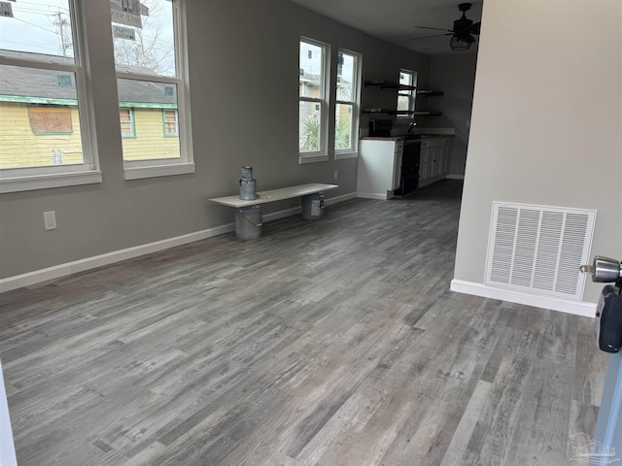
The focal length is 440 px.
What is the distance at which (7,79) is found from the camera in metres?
2.95

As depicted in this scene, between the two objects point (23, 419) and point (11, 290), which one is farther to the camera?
point (11, 290)

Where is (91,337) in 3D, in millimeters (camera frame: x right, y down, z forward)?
(-1223, 583, 2455)

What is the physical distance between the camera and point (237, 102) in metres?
4.71

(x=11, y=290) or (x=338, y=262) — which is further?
(x=338, y=262)

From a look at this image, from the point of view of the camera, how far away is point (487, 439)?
173 centimetres

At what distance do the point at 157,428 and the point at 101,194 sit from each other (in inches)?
93.6

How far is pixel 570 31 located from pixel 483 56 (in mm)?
487

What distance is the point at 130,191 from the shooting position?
12.4ft

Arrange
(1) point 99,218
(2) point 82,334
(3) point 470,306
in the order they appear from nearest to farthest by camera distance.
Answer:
1. (2) point 82,334
2. (3) point 470,306
3. (1) point 99,218

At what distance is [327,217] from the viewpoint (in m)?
5.70

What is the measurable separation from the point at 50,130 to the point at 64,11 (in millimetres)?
870

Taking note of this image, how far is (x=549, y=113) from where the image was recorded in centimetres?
277

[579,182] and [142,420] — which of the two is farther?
[579,182]

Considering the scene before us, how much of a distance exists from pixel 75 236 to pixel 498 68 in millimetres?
3289

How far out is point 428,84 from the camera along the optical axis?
9.80m

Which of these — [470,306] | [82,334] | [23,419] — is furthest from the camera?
[470,306]

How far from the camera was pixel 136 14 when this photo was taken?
3.67 metres

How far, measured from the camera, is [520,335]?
261 centimetres

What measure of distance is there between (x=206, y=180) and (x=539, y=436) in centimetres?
363

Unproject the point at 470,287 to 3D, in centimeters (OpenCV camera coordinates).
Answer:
(117, 40, 323)

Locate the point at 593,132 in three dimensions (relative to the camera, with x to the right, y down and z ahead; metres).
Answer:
(1.72, -0.61, 2.68)

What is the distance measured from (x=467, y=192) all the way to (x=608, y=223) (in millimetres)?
861
